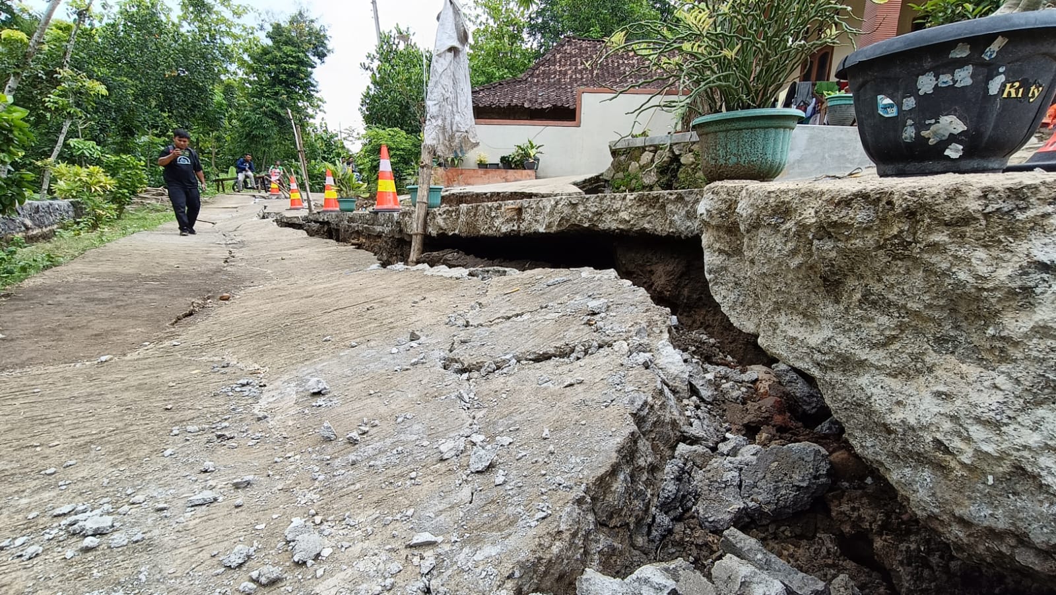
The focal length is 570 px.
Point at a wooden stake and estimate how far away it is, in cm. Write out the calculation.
Location: (422, 204)
Edges: (413, 265), (428, 147)
Span in the image = sqrt((428 - 413)^2 + (265 - 147)^2) = 119 px
Actual span: about 90.0 cm
Depth = focal length * actual span / span in the image = 570 * 90.0 / 119 = 431.1 cm
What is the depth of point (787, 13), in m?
3.056
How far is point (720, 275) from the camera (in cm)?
257.1
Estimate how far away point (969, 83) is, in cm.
222.4
